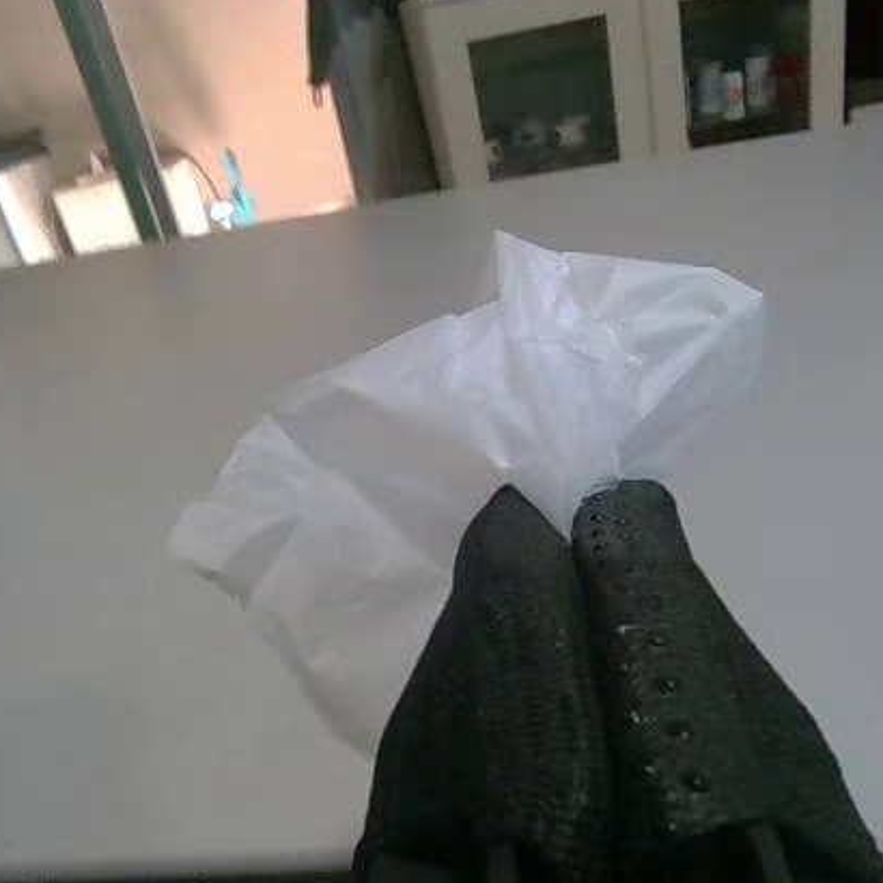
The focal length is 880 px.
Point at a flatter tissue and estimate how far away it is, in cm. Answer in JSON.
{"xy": [576, 382], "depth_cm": 10.6}
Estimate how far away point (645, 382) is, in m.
0.113
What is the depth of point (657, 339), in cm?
11.7
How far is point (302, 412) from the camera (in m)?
0.118
